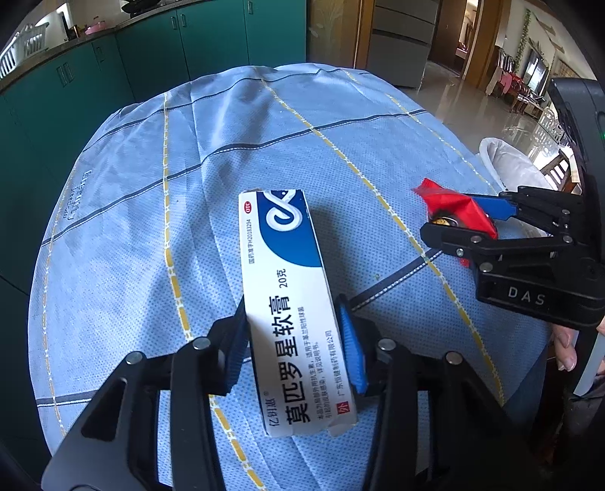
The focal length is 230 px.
The physical width of the white-and-blue ointment box comes out to 4.0 cm.
The desk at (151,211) and the white-and-blue ointment box differ in depth, and the closer of them is the white-and-blue ointment box.
The estimated distance from the white-and-blue ointment box at (291,309) to the desk is 14.5 cm.
